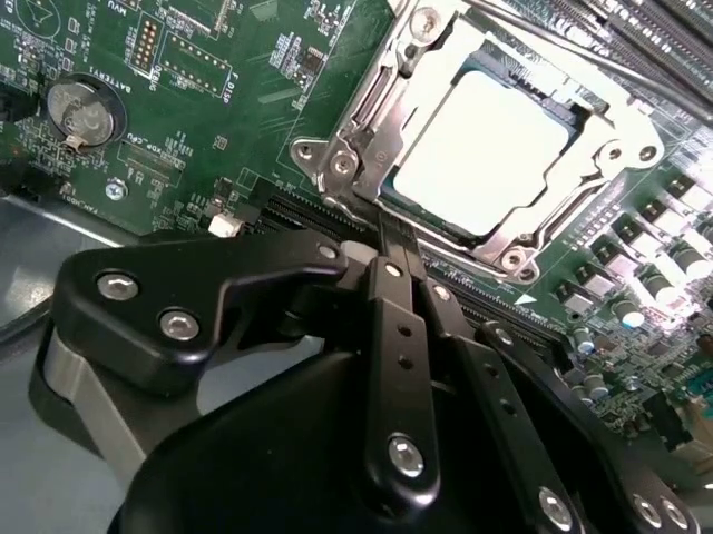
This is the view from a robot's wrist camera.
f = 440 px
Point (426, 77) is at a depth of 0.12 meters.
From where the picture was taken, point (49, 50) is about 0.13 meters away.
Between point (163, 340) and point (21, 53), the one that comes first in depth is point (163, 340).
Measured from the camera, point (164, 295) is 0.08 meters away.
Looking at point (192, 49) and point (145, 180), the camera sits closer to point (192, 49).
From point (21, 53) to point (426, 77) it is 0.12 meters.
From point (164, 295) to point (163, 340) it is 0.01 meters.
